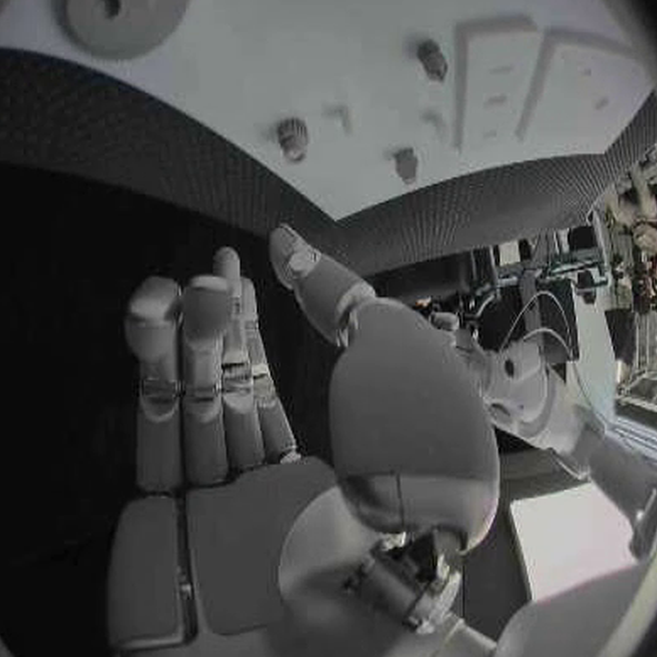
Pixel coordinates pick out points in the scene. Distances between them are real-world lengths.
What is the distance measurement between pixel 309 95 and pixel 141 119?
0.112 meters

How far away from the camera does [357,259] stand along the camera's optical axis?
0.539 m

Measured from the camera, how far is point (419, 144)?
0.176 metres

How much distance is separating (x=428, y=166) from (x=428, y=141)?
0.136 ft

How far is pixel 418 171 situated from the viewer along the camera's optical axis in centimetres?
21.9

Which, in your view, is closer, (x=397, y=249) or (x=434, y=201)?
(x=434, y=201)

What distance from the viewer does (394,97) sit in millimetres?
126

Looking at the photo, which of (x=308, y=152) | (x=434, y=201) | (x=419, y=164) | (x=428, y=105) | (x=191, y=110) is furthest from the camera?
(x=434, y=201)

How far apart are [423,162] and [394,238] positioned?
0.233 metres

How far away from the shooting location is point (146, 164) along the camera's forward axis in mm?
126

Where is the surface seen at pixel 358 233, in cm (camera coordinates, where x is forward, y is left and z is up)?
(38.5, -5.4, 13.1)

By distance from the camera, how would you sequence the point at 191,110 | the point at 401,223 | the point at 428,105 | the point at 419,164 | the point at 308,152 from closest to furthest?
the point at 191,110 → the point at 428,105 → the point at 308,152 → the point at 419,164 → the point at 401,223

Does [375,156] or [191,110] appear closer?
[191,110]

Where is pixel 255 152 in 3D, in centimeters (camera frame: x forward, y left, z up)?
(15.8, 5.6, 11.4)

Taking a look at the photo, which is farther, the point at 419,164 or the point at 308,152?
the point at 419,164

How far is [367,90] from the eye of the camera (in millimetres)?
120

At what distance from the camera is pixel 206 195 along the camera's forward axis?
19.4 centimetres

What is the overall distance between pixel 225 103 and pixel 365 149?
0.396 feet

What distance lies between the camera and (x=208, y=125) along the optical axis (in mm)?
118

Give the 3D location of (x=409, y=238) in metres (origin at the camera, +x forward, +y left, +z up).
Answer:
(0.440, -0.167, 0.144)

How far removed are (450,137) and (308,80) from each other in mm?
136

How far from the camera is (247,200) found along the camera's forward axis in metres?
0.225

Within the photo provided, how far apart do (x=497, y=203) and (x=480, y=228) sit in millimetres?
122
